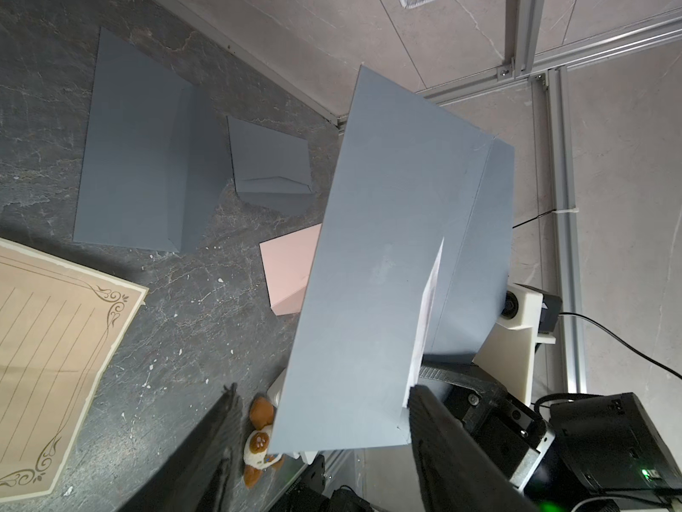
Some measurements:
For an arm entering from the left edge of the camera's view, which of the flat envelope seen at (140, 163) or the grey envelope seen at (383, 265) is first in line? The flat envelope.
Suppose a leash fixed at the camera lets a toy go as far as the grey envelope seen at (383, 265) at most. Could the toy get to the flat envelope seen at (140, 163)? No.
Which direction in the picture, right or left, would the flat envelope seen at (140, 163) travel if it were pushed directly toward the gripper? Right.
